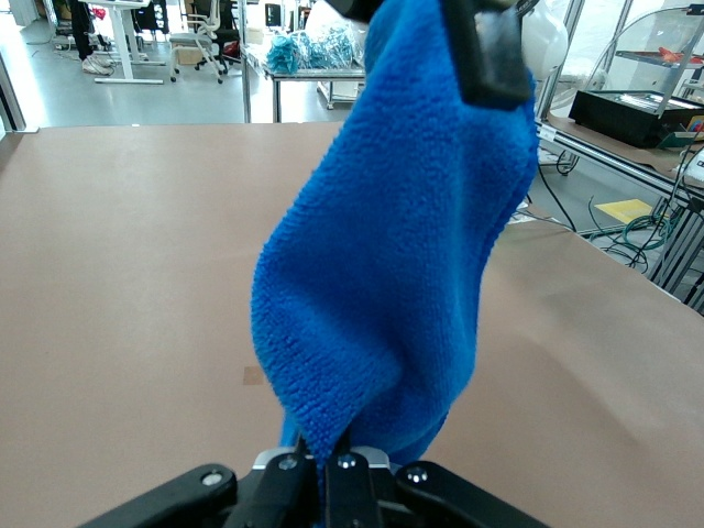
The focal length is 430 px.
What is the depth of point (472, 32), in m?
0.10
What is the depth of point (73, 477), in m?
0.41
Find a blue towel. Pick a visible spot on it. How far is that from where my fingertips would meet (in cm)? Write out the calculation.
Where the fingertips would meet: at (328, 429), depth ~ 16.4 cm
Blue towel: at (365, 294), depth ~ 11.8 cm
Forward = object depth - fingertip depth = 11.8 - 16.4 = -4.6 cm
Right of the fingertips ~ 1.3 cm
Down from the fingertips ~ -5.5 cm
Distance = sqrt(forward**2 + right**2 + down**2) = sqrt((-4.6)**2 + 1.3**2 + (-5.5)**2) = 7.3 cm
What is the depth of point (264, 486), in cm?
10.8
